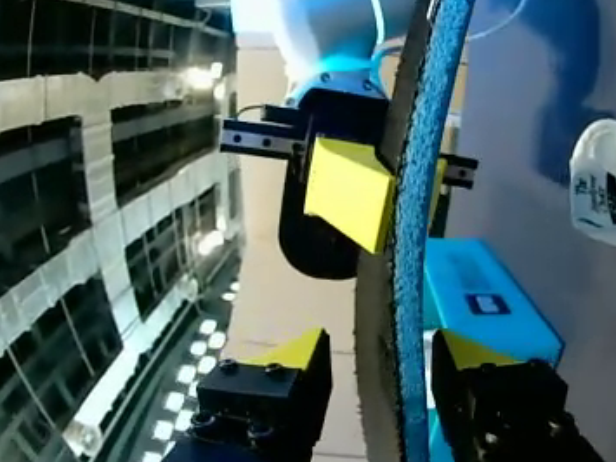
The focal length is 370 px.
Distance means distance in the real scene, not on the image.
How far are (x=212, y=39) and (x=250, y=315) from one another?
577.7 centimetres

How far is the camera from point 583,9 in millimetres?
286

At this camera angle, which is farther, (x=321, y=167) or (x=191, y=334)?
(x=191, y=334)

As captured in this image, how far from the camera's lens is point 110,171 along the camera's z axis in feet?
15.692

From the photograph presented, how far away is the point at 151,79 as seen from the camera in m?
5.169

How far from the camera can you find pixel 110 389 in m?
4.784

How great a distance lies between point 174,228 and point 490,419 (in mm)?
6762

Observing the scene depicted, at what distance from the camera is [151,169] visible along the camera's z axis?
18.494ft

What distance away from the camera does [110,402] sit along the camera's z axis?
15.316 ft

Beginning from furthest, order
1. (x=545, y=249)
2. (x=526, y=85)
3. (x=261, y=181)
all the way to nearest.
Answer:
(x=261, y=181), (x=526, y=85), (x=545, y=249)

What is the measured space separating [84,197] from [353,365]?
4138 millimetres

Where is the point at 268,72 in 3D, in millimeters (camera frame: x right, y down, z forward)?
(-284, -991, 2177)

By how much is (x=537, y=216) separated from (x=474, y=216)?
29.4 cm

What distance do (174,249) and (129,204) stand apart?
144.4 cm

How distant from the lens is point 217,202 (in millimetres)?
7199

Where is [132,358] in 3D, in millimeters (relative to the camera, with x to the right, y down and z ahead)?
(-2992, 2141, 5390)

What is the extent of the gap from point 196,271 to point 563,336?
278.48 inches

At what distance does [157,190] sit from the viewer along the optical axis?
5.756m

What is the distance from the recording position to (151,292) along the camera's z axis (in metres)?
5.928

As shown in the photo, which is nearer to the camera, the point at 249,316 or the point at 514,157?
the point at 514,157

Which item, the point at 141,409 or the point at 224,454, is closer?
the point at 224,454

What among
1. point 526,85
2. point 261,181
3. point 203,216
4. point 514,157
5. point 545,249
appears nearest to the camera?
point 545,249

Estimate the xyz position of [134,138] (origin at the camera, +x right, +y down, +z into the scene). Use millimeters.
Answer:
(-2741, -1323, 5116)
